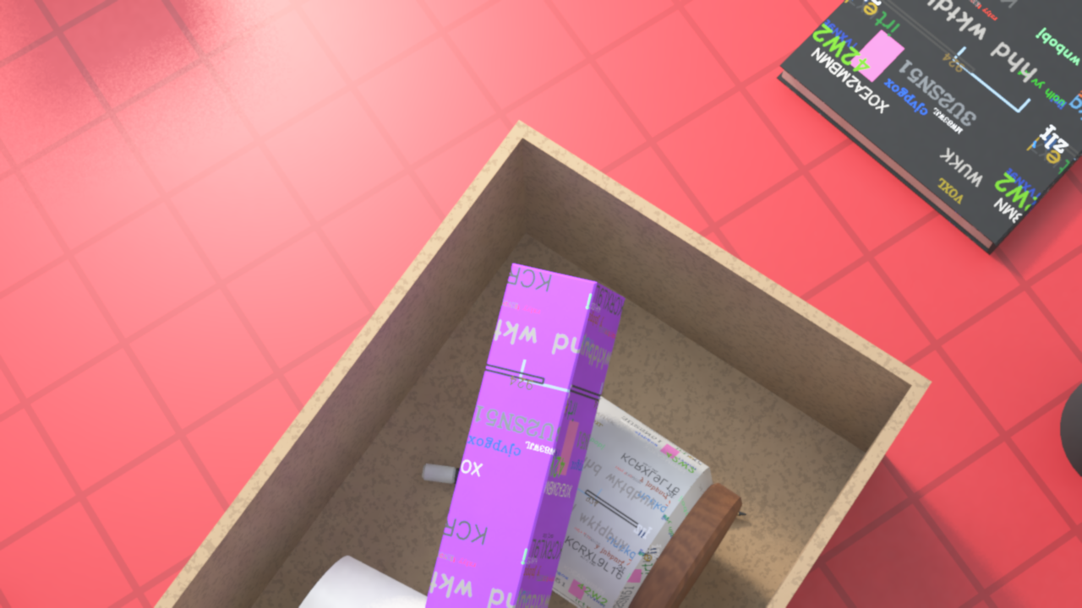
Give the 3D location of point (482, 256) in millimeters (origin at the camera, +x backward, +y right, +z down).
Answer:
(-855, -26, -21)

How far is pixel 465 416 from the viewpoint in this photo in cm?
88.0

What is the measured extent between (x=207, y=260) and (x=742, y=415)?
26.2cm

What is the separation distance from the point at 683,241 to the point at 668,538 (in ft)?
0.40

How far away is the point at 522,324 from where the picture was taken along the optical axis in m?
0.73

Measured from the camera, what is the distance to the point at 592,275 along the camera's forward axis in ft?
2.95

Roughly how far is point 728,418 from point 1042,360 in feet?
0.49

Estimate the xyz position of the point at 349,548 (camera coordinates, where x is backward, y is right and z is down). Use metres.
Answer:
(-0.861, -0.086, 0.110)

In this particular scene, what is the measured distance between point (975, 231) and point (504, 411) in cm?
28.8

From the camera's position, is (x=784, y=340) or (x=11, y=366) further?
(x=11, y=366)

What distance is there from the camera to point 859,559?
0.86 meters

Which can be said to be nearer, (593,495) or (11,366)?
(593,495)

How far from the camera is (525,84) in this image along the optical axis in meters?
0.93

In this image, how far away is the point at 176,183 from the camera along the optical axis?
0.92 metres

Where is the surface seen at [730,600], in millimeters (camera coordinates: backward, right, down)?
(-854, 85, 132)

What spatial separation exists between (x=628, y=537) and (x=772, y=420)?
0.13m

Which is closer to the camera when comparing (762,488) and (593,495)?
(593,495)

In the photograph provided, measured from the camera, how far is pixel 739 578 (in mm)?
856

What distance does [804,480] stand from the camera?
34.25 inches

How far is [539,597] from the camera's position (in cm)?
74.7

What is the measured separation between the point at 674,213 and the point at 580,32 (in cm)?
10.5
